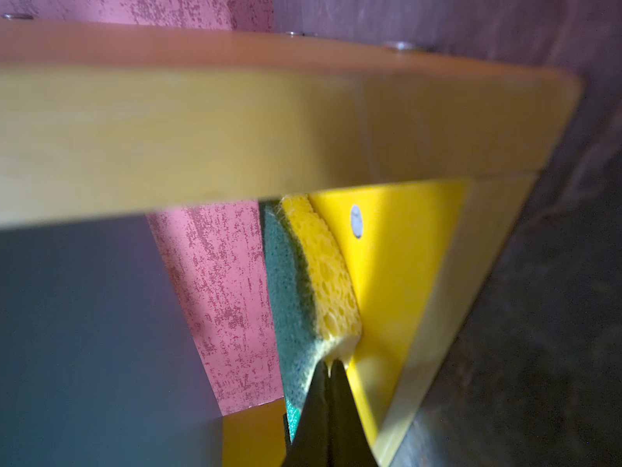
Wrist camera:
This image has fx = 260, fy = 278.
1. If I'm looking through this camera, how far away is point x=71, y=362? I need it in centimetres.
13.8 cm.
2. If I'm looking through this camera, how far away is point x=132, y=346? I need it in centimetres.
19.4 cm.
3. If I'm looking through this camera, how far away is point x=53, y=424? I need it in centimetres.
12.4 cm.
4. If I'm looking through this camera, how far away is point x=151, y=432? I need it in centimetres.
20.9 cm.
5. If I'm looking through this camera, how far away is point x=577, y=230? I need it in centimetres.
3.4 cm.
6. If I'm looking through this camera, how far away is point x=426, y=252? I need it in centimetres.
4.8 cm.
